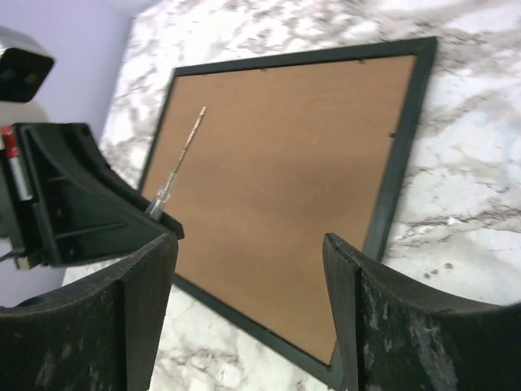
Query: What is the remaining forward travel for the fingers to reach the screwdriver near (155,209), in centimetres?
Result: 6.3
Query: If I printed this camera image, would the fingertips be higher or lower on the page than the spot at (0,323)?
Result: higher
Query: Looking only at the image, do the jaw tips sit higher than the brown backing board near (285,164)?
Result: no
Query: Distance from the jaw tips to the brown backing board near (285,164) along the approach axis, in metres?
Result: 0.190
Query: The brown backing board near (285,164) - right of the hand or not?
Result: yes
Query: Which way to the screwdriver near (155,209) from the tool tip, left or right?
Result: left
